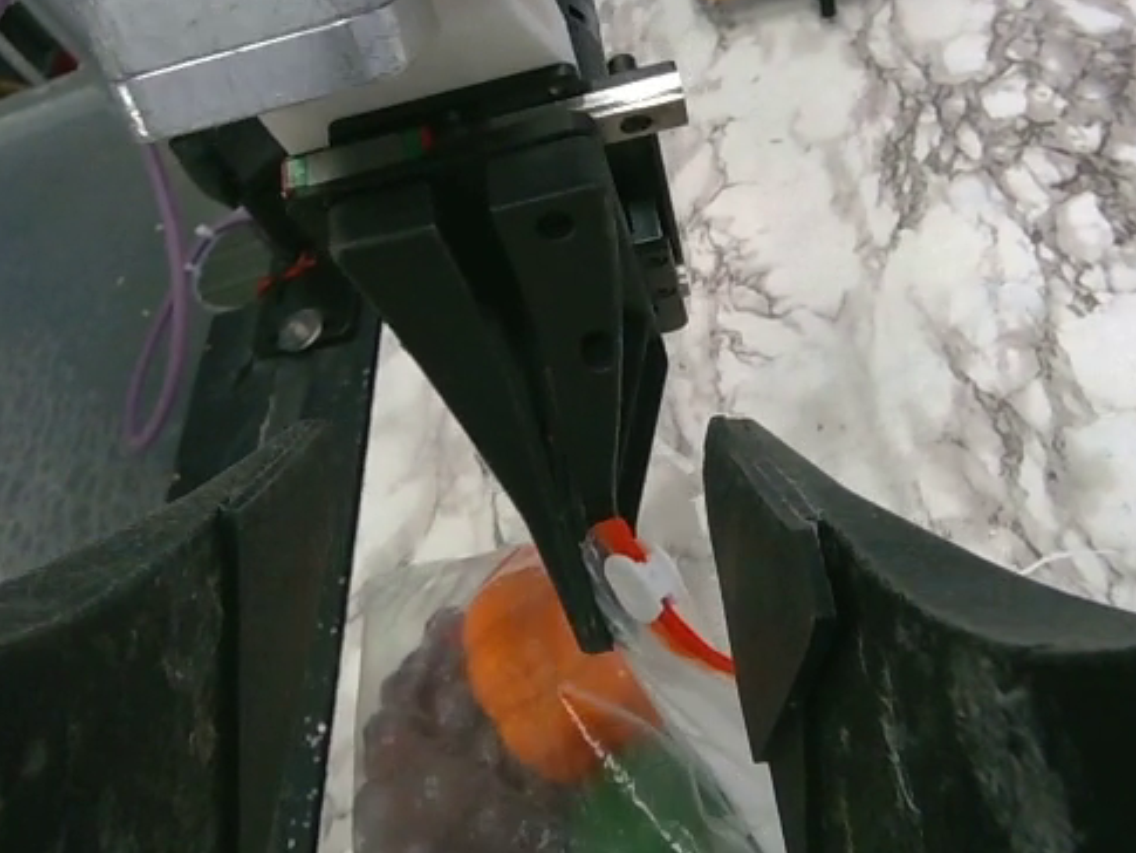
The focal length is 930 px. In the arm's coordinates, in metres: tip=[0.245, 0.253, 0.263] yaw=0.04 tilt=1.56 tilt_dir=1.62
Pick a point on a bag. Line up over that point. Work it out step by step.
Bag: pixel (518, 753)
Where the gripper would land: (632, 585)
Gap right in the picture ≈ -0.068 m
Gap up in the picture ≈ -0.004 m
Picture right, in the arm's axes = (cos(yaw), sin(yaw)) = (cos(0.04), sin(0.04)) = (0.999, 0.040)
Picture up, in the arm's axes = (-sin(yaw), cos(yaw)) = (-0.040, 0.999)
Move = gap right × picture right + gap up × picture up = -0.068 × (0.999, 0.040) + (-0.004) × (-0.040, 0.999) = (-0.068, -0.007) m
New position = tip + move = (0.245, 0.253) + (-0.068, -0.007) = (0.177, 0.246) m
Distance to move = √((-0.068)² + (-0.007)²) = 0.068 m
Lined up to begin with (within 0.02 m)? 0.068 ≥ 0.02, so no
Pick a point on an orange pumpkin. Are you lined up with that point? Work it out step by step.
Orange pumpkin: pixel (565, 706)
Where the gripper would land: (632, 585)
Gap right in the picture ≈ -0.051 m
Gap up in the picture ≈ 0.007 m, ignoring height (the point only appears below the landing spot because of the viewpoint)
Picture right, in the arm's axes = (cos(yaw), sin(yaw)) = (cos(0.04), sin(0.04)) = (0.999, 0.040)
Picture up, in the arm's axes = (-sin(yaw), cos(yaw)) = (-0.040, 0.999)
Move = gap right × picture right + gap up × picture up = -0.051 × (0.999, 0.040) + 0.007 × (-0.040, 0.999) = (-0.051, 0.005) m
New position = tip + move = (0.245, 0.253) + (-0.051, 0.005) = (0.194, 0.258) m
Distance to move = √((-0.051)² + 0.005²) = 0.051 m
Lined up (within 0.02 m)? 0.051 ≥ 0.02, so no
